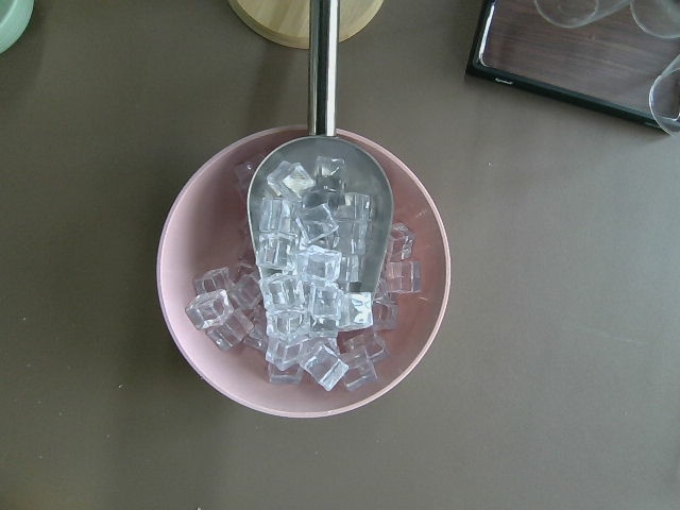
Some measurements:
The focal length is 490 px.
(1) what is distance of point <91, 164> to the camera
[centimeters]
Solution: Around 41.5 cm.
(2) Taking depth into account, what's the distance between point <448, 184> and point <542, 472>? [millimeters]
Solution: Around 274 mm.
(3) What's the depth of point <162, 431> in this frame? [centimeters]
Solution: Around 41.8 cm.
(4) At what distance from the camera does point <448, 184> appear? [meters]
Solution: Around 0.440 m.
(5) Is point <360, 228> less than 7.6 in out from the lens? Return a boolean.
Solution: False
